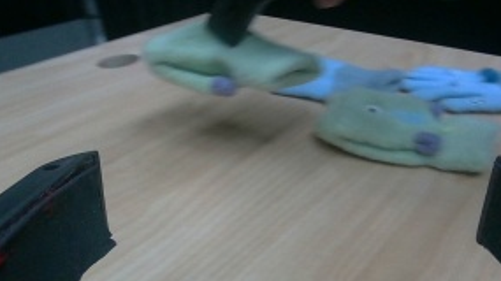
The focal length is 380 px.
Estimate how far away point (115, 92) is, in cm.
38.1
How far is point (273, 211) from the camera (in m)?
0.218
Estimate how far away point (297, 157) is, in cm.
26.4
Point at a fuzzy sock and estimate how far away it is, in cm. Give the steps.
Position in the image: (211, 67)
Endpoints: (145, 46), (310, 79)
Apparent size = sqrt((310 - 145)^2 + (79 - 46)^2) = 168 px
Physical size ≈ 11.0 cm
Depth = focal length * physical size / apparent size = 380 * 11.0 / 168 = 24.9 cm
